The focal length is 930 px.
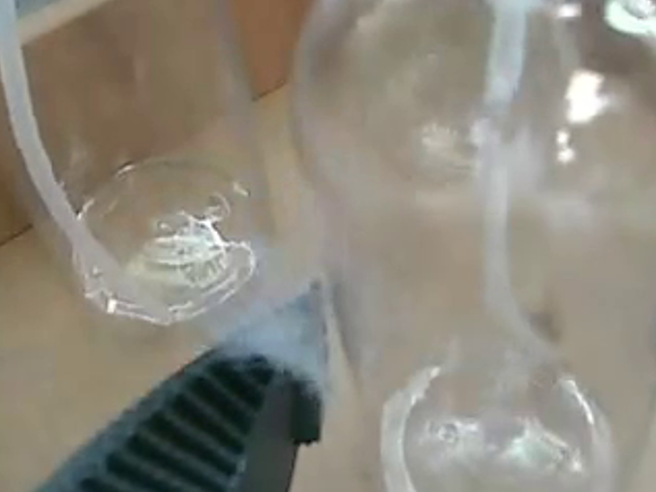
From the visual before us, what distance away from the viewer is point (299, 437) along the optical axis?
11.8 centimetres

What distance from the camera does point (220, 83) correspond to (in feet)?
0.495

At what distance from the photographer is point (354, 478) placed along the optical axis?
0.500 feet

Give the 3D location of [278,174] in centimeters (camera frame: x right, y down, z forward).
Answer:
(-1.0, -1.4, 18.8)

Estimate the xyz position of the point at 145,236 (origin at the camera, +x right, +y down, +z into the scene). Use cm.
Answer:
(-3.2, -0.2, 16.3)

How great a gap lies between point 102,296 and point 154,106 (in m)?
0.044

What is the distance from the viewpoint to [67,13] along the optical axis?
0.120 meters

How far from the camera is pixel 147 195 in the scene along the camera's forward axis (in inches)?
6.15

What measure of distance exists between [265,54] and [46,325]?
0.227ft

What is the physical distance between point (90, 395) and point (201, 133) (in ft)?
0.164

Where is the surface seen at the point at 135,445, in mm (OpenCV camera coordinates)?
(-20, 21, 100)

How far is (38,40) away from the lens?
0.121 metres

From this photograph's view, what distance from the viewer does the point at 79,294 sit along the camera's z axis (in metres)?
0.172

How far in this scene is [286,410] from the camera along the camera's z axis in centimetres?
11.5

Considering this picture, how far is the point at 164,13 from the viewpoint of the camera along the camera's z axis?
12.9 centimetres
